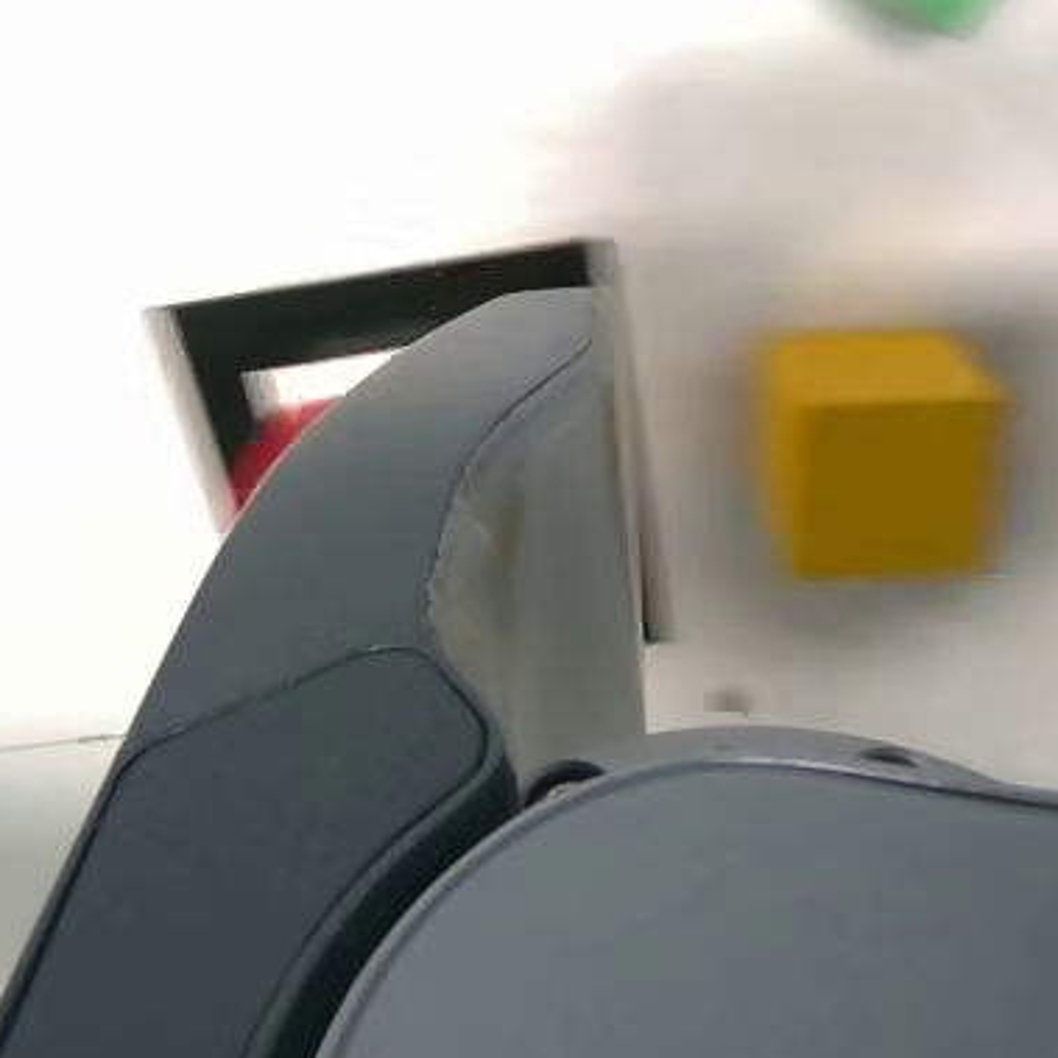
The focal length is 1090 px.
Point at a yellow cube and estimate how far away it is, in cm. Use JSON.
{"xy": [883, 420], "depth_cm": 20.8}
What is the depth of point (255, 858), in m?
0.063
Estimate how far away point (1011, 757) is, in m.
0.294
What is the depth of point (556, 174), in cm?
22.6
